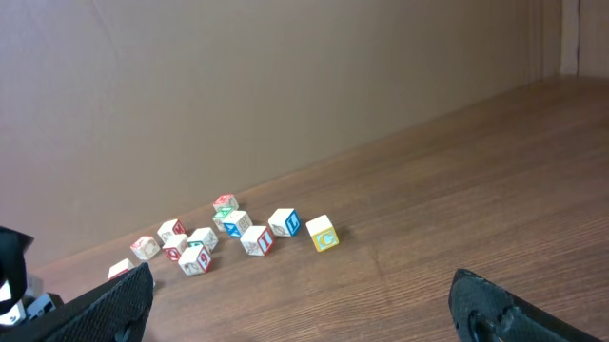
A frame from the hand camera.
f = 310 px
[request] After rotating this photo by 180 degrees, is the yellow-lettered cube at (322,232) to the left or right of the red-lettered cube at (174,247)?
A: left
B: right
[reply] A: left
[request] If this photo were flipped vertically, which side of the yellow-lettered cube at (322,232) would the red-lettered cube at (174,247) appear on, right or left?
A: left
B: right
[reply] A: left
